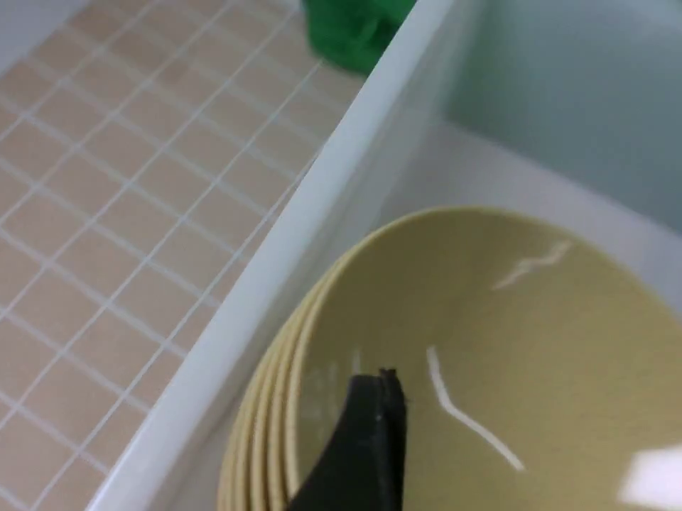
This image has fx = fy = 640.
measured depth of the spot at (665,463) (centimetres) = 28.5
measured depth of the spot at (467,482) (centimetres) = 30.1
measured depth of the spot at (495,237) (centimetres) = 27.7
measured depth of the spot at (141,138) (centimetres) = 47.9
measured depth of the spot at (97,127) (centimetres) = 47.6
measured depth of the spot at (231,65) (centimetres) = 52.6
